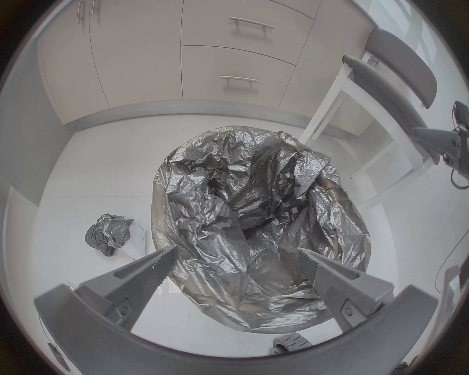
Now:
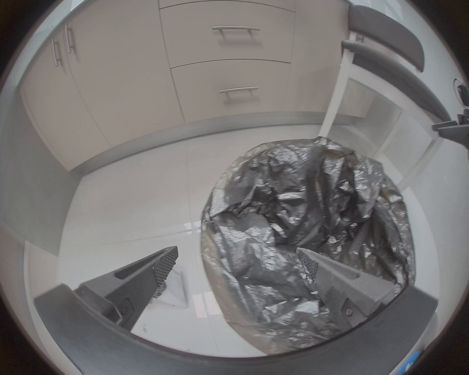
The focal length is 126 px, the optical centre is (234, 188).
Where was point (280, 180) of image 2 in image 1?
[233, 154]
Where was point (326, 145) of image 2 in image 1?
[284, 139]
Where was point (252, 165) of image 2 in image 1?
[214, 138]
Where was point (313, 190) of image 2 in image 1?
[263, 172]
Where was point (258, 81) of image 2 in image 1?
[260, 75]
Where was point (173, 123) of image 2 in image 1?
[171, 96]
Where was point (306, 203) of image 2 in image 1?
[249, 176]
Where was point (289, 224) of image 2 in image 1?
[233, 190]
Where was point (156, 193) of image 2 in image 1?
[141, 157]
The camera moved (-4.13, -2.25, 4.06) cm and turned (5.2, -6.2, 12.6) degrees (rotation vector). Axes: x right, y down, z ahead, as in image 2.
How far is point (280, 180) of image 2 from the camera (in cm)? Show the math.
Match in image 1: (233, 154)
Lens distortion: small
Corrected for the turn = (233, 154) rotated by (-5.2, 6.2, -12.6) degrees = (240, 165)
Disparity in x = 240 − 280 = -40 px
Pixels from centre = 240 − 234 = 6 px
Depth = (focal length × move right − pixels from centre × move ahead) ÷ disparity = (126 × (-4.13) − 6 × 4.06) ÷ (-40) = (-520.38 − 24.36) ÷ (-40) = -544.74 ÷ (-40) = 13.6 cm
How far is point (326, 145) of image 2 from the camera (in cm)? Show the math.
Match in image 1: (284, 139)
Lens distortion: too large to triangulate
Depth by eye ≈ 13.9 cm
